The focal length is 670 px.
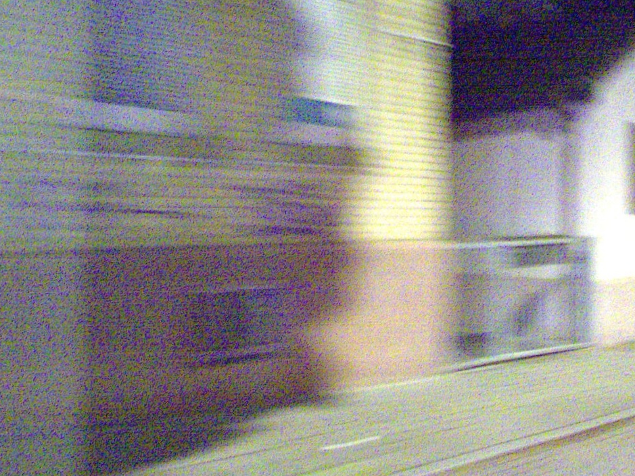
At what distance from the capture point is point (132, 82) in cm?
559

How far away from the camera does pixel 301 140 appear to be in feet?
20.3

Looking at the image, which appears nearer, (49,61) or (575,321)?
(49,61)

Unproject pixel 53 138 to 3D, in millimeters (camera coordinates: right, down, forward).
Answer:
(-1862, -676, 5091)

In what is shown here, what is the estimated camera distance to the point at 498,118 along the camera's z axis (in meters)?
10.4

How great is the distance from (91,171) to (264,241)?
150 cm

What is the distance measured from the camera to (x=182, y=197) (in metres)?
5.62

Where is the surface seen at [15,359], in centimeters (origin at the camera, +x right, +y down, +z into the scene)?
(-204, 80, 490)

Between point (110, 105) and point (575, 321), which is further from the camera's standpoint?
point (575, 321)

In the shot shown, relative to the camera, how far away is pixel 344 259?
6.35m

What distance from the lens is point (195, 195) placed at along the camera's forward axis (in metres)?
5.65

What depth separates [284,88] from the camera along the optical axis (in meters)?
6.31

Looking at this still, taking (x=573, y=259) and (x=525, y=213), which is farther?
(x=525, y=213)

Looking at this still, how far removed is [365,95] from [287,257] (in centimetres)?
176

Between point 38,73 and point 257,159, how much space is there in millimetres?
1756

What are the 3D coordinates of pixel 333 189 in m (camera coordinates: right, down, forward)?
(0.16, -0.44, 6.37)

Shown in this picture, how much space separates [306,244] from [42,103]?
2317 mm

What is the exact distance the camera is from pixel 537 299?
981 centimetres

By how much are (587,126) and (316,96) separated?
4540mm

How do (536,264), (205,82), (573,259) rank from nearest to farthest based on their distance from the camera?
(205,82) → (536,264) → (573,259)

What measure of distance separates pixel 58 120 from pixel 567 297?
7.09m

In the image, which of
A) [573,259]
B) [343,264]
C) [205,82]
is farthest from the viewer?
[573,259]

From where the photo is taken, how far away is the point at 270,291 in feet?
19.9
